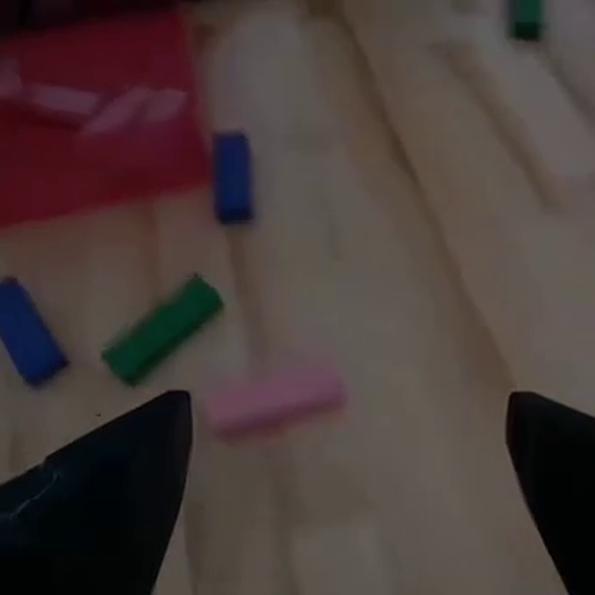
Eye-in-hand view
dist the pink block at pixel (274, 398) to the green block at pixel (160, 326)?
3.2 inches

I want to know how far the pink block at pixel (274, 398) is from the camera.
11.8 inches

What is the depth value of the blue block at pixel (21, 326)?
13.1 inches

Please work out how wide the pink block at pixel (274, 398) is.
1.2 inches

